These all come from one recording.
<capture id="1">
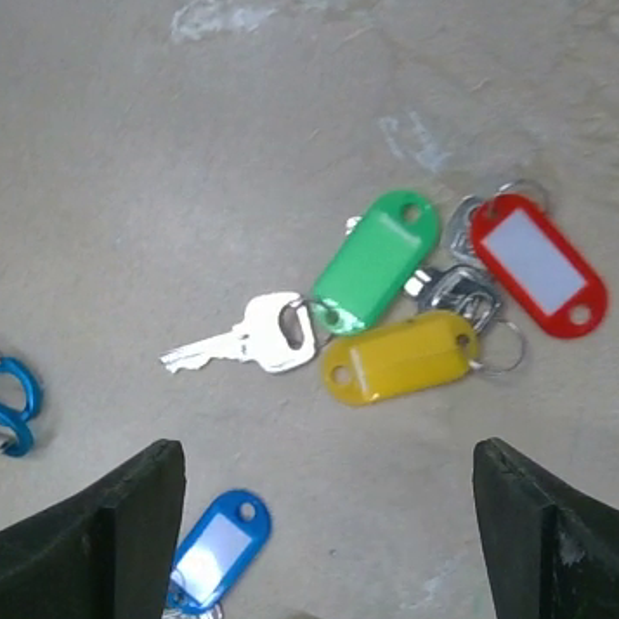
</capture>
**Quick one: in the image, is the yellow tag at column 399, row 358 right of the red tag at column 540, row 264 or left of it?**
left

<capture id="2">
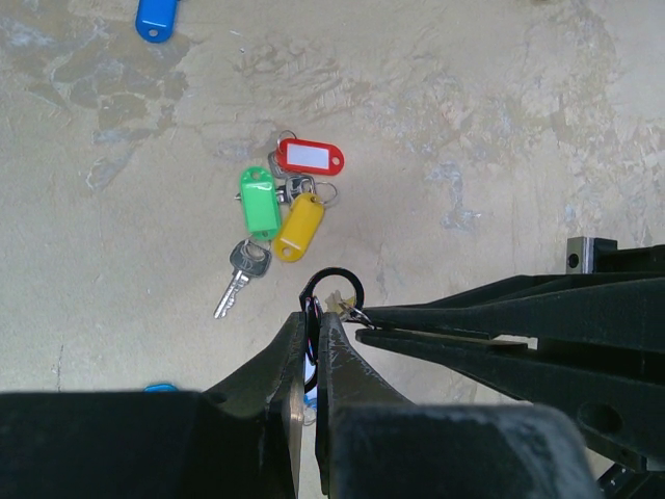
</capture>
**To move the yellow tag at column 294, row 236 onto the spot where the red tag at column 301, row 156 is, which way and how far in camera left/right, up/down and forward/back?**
right 4 mm, up 55 mm, forward 7 mm

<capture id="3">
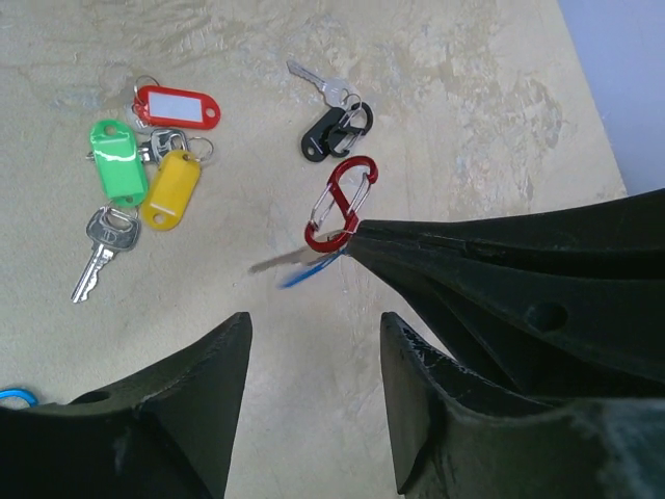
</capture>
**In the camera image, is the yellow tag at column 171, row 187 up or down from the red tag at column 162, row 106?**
down

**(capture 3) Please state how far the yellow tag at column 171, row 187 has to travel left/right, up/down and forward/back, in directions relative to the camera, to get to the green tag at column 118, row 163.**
left 24 mm, up 11 mm, back 13 mm

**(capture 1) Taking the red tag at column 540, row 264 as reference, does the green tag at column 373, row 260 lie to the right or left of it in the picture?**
left

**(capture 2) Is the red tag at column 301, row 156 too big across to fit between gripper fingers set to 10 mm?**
yes

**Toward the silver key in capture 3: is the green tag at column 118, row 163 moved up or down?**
down

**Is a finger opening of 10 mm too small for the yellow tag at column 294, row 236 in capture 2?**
yes

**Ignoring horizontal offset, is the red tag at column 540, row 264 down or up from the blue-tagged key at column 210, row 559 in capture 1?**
up

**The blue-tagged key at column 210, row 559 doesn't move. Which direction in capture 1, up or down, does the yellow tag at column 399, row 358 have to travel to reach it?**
down

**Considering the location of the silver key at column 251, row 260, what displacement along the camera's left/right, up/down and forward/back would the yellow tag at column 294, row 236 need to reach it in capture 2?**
left 27 mm, down 16 mm, back 7 mm

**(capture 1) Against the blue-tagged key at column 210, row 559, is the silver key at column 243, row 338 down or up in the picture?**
up

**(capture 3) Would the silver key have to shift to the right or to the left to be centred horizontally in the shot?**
right

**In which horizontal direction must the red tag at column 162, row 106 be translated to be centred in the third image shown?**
right

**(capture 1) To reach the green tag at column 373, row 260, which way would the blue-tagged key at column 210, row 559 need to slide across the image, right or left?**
right

